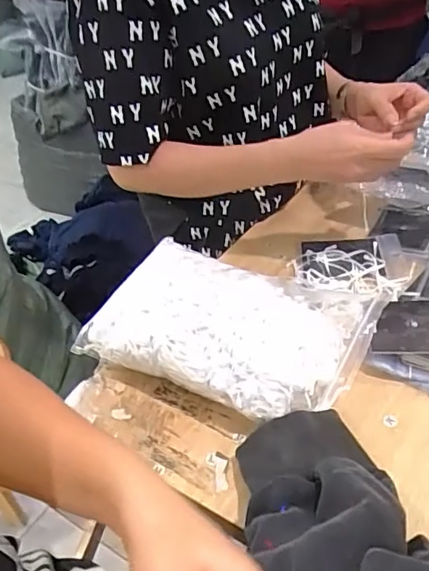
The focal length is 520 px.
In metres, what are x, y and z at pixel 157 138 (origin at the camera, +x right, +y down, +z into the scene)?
(-0.069, -0.176, 0.617)

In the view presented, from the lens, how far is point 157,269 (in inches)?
21.61

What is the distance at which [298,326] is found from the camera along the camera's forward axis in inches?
18.80

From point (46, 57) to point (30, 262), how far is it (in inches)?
32.40

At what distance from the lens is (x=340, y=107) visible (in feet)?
2.441

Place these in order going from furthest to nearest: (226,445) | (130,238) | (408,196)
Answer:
(130,238) → (408,196) → (226,445)

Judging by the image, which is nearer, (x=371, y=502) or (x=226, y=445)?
(x=371, y=502)

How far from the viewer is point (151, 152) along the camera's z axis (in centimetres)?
61.8

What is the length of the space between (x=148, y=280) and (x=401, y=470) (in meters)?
0.295

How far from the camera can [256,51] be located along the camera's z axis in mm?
608

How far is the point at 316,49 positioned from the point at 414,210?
0.864 feet

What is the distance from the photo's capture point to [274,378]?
453 millimetres

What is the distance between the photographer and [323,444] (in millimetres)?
421

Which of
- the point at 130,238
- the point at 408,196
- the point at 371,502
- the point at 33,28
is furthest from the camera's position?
the point at 33,28

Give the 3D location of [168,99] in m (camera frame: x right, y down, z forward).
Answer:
(-0.056, -0.226, 0.625)

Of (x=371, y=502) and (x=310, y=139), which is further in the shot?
(x=310, y=139)

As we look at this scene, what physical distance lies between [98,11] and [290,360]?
41.9cm

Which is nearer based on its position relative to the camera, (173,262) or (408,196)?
(173,262)

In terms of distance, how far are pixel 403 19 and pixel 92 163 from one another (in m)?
1.353

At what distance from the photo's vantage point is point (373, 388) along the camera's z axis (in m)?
0.498

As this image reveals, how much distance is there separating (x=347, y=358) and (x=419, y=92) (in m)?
0.357

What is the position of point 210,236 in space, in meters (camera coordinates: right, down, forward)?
(-0.005, -0.072, 0.765)

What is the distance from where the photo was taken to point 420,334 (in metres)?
0.514
